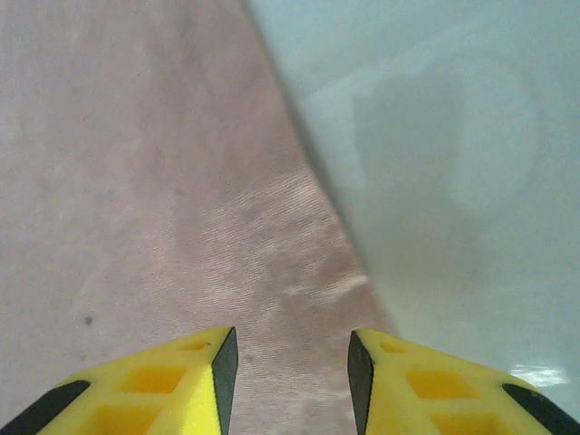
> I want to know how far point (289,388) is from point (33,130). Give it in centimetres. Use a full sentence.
The straight-line distance between point (289,388) and point (33,130) is 13.2 centimetres.
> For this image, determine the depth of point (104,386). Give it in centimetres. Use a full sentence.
From the viewpoint of this photo, point (104,386) is 6.2 centimetres away.
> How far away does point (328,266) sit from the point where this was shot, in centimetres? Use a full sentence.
Point (328,266) appears at a camera distance of 11.0 centimetres.
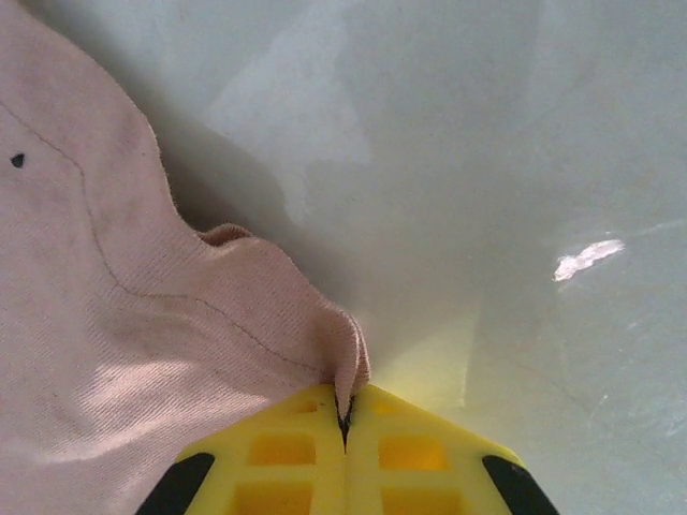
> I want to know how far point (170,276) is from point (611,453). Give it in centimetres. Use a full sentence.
The straight-line distance between point (170,276) and point (611,453) is 9.8 centimetres.
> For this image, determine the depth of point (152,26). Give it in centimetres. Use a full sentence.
From the viewpoint of this photo, point (152,26) is 6.9 centimetres away.
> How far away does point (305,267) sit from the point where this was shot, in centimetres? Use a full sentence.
Point (305,267) appears at a camera distance of 8.3 centimetres.
